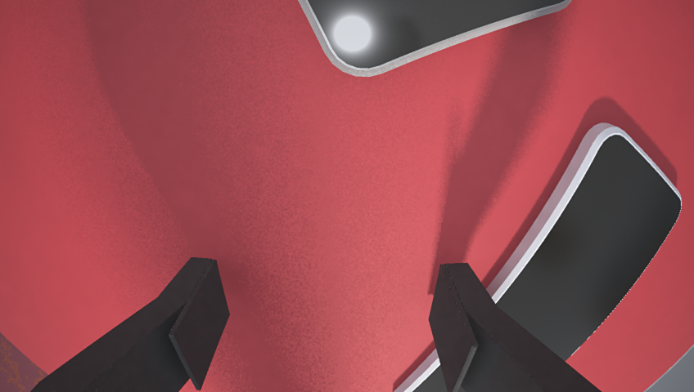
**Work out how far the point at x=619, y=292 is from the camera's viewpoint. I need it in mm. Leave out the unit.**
97

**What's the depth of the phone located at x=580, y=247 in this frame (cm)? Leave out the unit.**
8.7

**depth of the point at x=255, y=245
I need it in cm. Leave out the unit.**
9.7

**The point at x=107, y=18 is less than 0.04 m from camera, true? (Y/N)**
N

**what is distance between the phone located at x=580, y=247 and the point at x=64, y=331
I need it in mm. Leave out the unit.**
261

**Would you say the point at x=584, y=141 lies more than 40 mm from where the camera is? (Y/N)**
Y

